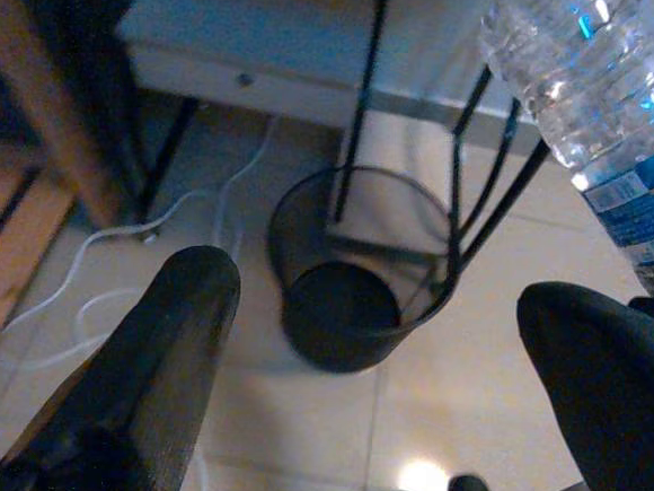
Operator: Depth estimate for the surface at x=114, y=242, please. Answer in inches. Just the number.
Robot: 31.9
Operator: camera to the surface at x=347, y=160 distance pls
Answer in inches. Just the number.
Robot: 28.8
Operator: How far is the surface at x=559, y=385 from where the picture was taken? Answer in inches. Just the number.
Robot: 3.3
